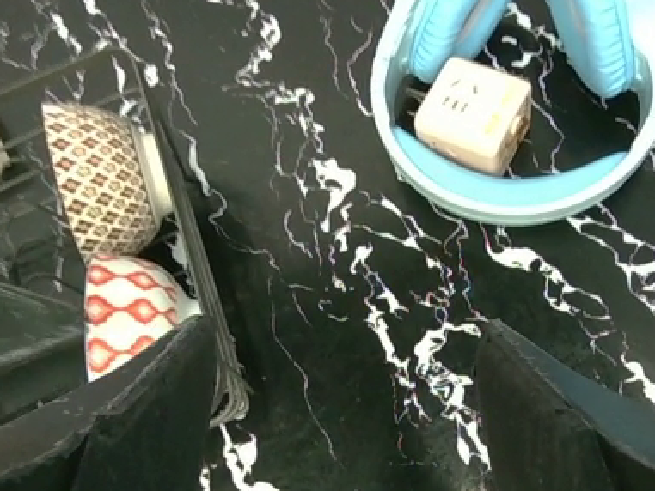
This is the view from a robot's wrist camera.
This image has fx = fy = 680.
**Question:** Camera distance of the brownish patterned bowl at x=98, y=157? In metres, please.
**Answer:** 0.392

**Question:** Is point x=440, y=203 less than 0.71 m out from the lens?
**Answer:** Yes.

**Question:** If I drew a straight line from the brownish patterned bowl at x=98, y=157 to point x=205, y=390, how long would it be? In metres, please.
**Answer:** 0.283

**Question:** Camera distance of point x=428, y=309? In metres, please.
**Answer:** 0.438

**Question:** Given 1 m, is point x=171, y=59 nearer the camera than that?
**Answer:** Yes.

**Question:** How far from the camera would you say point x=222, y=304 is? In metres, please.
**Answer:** 0.475

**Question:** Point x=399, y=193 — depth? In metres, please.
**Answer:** 0.472

